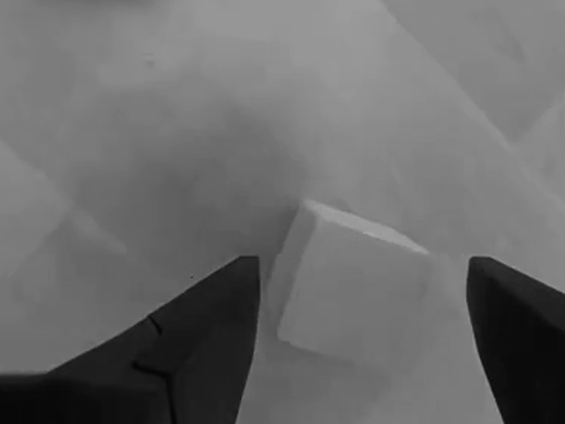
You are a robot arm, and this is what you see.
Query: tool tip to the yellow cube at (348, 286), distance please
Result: 0.004 metres
